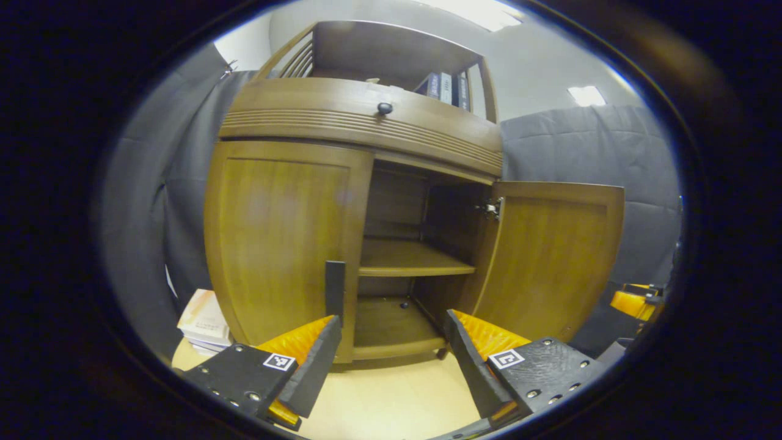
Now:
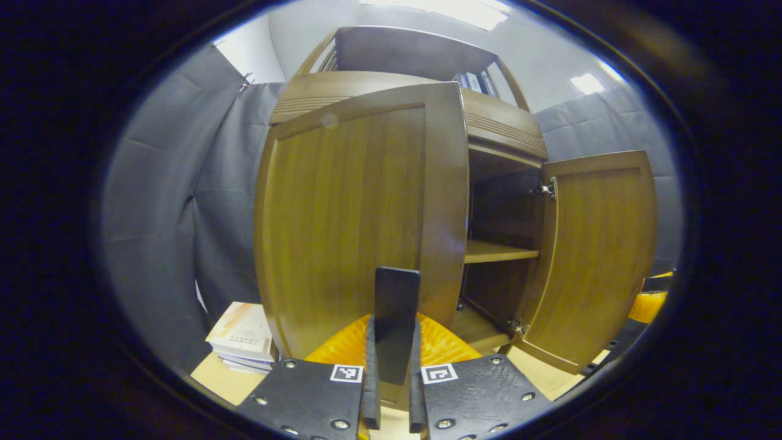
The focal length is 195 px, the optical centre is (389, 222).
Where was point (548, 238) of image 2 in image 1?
[485, 257]
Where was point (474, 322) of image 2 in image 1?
[417, 325]
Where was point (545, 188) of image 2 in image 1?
[491, 207]
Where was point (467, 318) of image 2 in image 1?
[407, 317]
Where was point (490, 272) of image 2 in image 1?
[433, 277]
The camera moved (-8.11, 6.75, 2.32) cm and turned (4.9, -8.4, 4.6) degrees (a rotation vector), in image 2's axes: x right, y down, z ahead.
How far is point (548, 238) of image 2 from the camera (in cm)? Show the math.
In image 1: (485, 257)
Lens distortion: too large to triangulate
Depth ≈ 36.6 cm
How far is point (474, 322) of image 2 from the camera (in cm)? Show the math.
In image 1: (417, 325)
Lens distortion: too large to triangulate
Depth ≈ 54.0 cm
